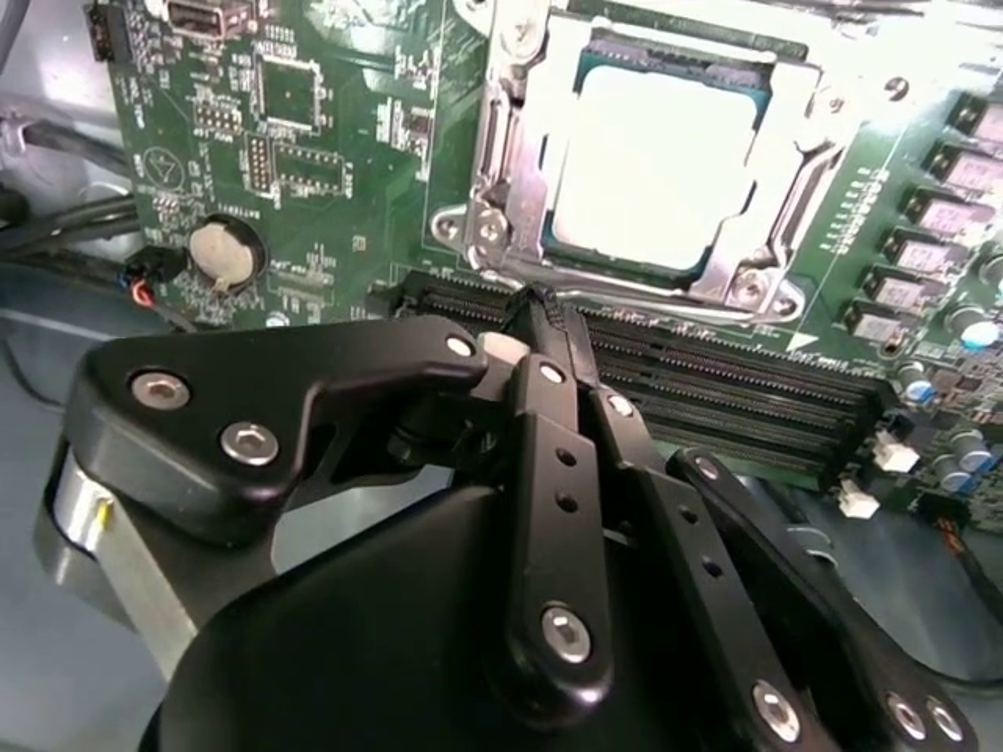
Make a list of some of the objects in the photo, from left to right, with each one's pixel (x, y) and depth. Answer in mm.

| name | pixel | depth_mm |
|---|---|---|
| black cable | [32, 232] | 207 |
| black cable | [39, 133] | 195 |
| black cable | [101, 274] | 227 |
| black cable | [107, 229] | 206 |
| green motherboard | [334, 132] | 164 |
| black cable | [784, 500] | 203 |
| black cable | [986, 591] | 174 |

